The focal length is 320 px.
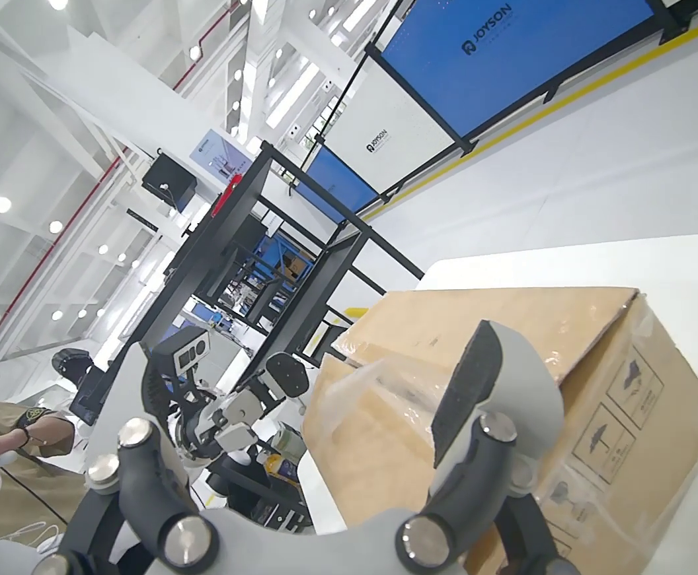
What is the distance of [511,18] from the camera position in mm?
1907

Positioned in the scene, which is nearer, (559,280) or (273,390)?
(273,390)

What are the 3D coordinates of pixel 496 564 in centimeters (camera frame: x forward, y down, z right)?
(14.7, 13.5, 7.2)

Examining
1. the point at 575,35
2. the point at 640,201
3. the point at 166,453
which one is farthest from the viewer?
the point at 575,35

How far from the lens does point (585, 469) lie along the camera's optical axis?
17.5 centimetres

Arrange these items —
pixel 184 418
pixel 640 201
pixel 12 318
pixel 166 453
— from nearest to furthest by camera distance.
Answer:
pixel 166 453 → pixel 184 418 → pixel 640 201 → pixel 12 318

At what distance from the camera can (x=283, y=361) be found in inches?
14.32

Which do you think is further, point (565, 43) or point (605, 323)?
point (565, 43)

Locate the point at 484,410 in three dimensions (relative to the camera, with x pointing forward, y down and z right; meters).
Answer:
(0.079, 0.031, 0.033)

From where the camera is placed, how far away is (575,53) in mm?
1899

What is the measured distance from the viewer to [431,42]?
88.87 inches

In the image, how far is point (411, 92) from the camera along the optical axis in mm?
2643

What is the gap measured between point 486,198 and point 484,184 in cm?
18.2

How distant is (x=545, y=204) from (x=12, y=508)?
2.110m

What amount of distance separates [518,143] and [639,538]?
2449 mm

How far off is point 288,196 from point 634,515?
4.232 metres

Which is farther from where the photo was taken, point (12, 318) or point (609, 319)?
point (12, 318)

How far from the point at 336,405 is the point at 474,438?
1.017 feet

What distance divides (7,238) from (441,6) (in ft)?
17.941

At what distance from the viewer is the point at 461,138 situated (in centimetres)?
278.9

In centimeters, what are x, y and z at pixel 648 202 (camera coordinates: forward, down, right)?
(114.0, -29.5, 104.0)

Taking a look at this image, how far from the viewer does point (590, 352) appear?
18.8cm

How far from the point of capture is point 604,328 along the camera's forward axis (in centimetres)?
18.4
